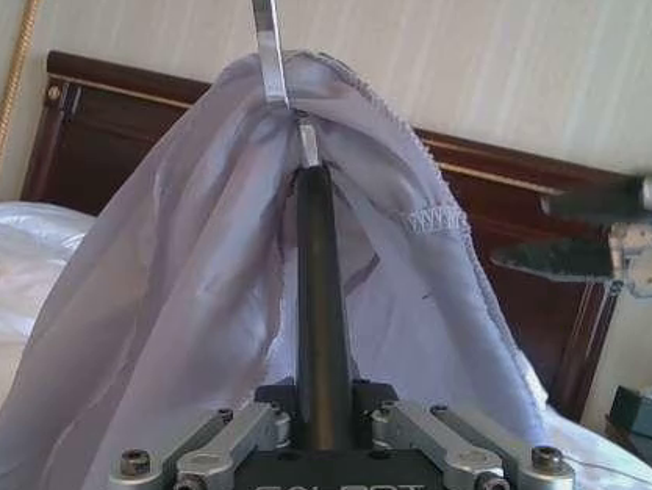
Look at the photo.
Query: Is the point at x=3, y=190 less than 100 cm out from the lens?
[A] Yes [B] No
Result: B
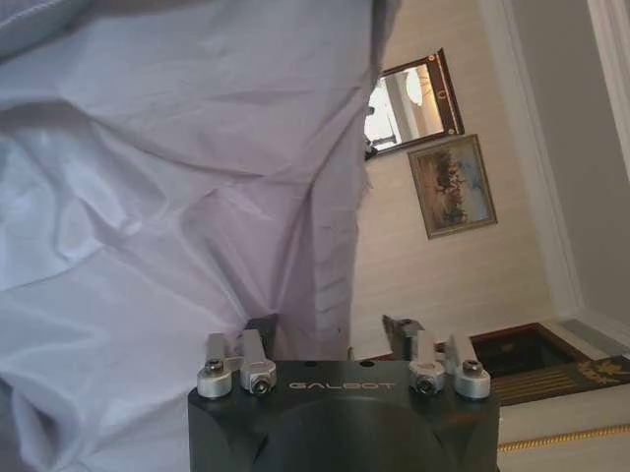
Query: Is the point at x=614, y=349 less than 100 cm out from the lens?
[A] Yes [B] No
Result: B
